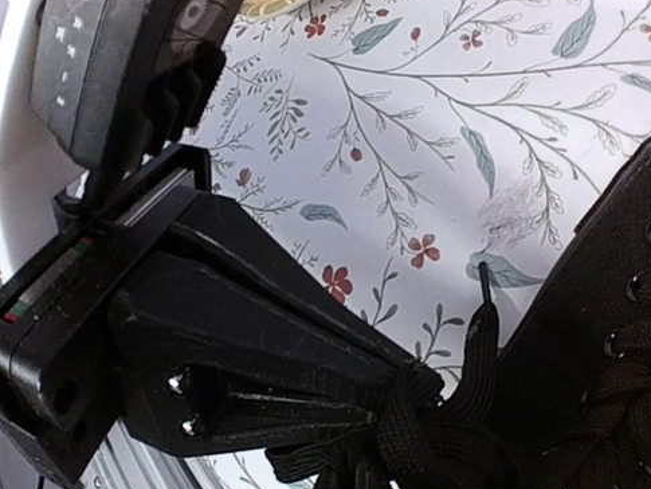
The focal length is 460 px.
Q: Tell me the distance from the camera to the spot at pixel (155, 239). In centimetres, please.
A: 10.2
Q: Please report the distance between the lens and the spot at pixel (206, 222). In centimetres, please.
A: 11.2
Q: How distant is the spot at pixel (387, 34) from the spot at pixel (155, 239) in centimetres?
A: 18.2
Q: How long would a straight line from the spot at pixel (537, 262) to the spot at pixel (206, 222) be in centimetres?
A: 11.8
